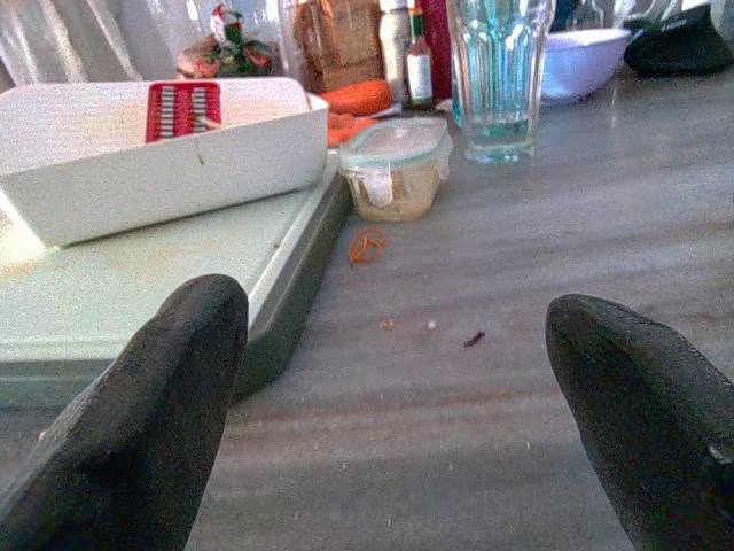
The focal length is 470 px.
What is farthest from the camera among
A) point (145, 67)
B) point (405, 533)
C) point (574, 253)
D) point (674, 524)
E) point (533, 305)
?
point (145, 67)

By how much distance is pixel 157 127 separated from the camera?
30.2 cm

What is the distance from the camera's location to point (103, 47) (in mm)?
707

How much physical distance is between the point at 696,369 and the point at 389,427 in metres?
0.109

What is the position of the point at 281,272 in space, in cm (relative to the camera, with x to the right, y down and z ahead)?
(-4.2, -0.3, 22.0)

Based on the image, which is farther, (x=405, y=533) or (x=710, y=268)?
(x=710, y=268)

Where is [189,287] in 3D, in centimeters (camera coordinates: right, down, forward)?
(-3.4, 0.2, 8.8)

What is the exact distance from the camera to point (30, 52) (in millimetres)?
688

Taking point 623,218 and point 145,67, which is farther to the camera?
point 145,67

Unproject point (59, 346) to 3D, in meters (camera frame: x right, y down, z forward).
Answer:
(-0.128, 0.028, 0.191)

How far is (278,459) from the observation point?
0.512ft

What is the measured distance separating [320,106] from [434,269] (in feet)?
0.486

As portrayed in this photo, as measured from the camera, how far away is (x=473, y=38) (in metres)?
0.333

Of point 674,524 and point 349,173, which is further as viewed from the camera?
point 349,173

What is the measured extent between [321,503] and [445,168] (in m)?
0.227

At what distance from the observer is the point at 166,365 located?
0.066 m

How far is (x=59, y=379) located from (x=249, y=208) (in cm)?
15.6

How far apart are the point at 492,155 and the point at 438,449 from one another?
0.911 ft

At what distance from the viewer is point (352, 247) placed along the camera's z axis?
0.275 metres

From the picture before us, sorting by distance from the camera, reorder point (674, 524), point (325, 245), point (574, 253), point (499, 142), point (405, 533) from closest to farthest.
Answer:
point (674, 524) < point (405, 533) < point (574, 253) < point (325, 245) < point (499, 142)

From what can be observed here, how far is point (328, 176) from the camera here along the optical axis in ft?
1.068

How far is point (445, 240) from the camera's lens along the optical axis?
0.880ft

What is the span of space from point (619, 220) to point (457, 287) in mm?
105
